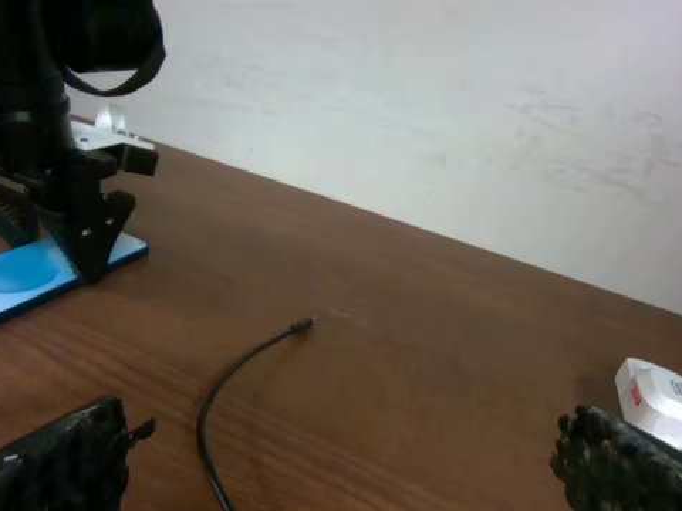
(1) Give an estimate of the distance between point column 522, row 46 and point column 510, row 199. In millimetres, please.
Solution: 179
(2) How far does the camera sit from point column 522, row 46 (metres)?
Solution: 0.509
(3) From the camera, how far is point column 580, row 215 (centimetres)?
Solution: 55.9
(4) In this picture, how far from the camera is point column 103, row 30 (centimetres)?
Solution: 31.9
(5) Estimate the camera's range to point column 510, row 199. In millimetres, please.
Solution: 579
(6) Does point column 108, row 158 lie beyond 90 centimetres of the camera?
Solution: No
